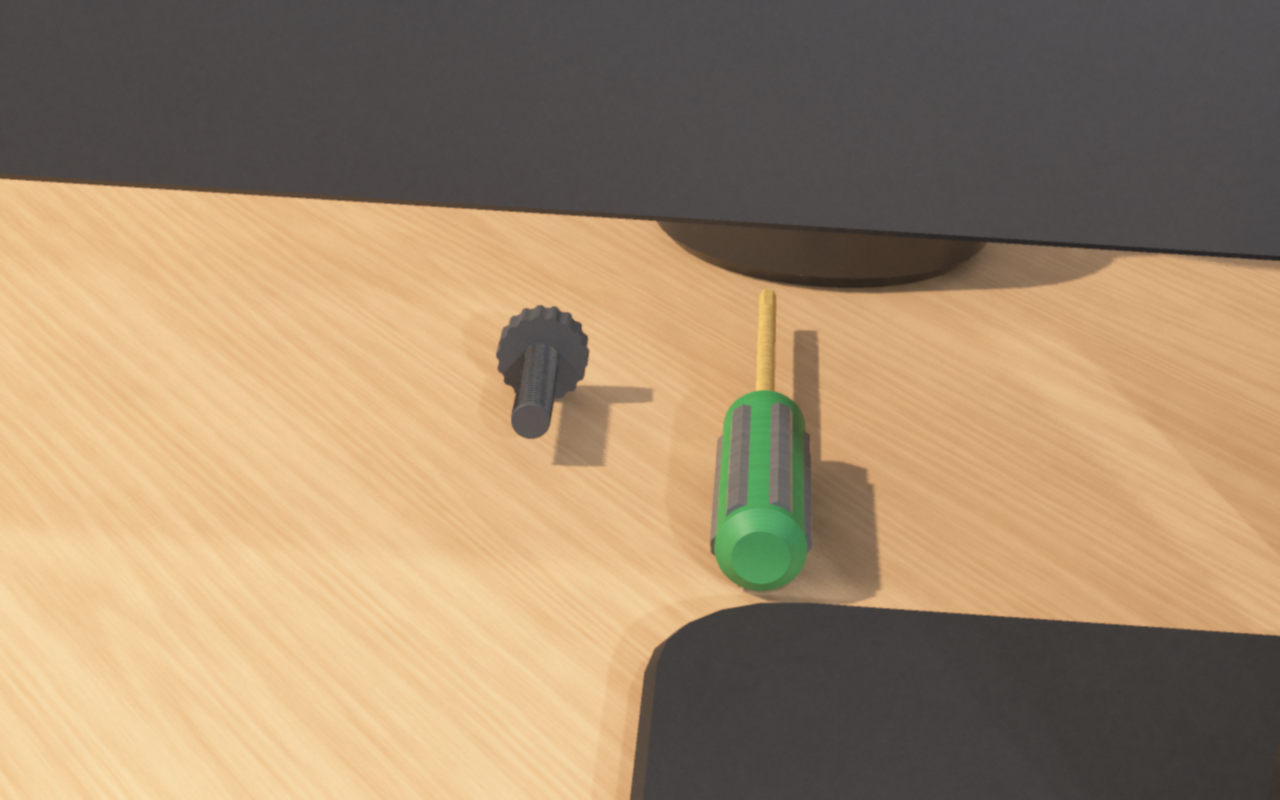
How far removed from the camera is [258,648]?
0.386 metres

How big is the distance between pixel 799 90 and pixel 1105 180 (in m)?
0.037

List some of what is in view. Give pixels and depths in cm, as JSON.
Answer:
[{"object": "screwdriver", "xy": [762, 478], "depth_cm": 41.6}]

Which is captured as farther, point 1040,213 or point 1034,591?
point 1034,591

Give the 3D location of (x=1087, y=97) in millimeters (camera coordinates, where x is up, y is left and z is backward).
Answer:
(34, -51, -263)

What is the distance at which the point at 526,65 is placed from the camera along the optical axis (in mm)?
265

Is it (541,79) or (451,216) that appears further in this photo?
(451,216)

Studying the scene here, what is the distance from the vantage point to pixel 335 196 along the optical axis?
27.3cm

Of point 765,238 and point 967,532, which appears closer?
point 967,532

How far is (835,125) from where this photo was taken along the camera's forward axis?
10.47 inches

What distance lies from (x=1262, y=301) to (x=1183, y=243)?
305mm

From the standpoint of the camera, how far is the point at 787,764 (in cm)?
34.2

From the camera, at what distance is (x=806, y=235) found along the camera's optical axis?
547mm

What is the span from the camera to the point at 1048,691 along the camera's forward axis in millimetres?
366

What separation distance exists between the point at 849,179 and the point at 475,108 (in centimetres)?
4.4

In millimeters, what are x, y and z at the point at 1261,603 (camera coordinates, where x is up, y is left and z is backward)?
(-37, -112, -418)

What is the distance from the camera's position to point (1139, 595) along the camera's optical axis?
418 mm

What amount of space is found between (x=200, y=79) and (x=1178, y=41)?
0.112m
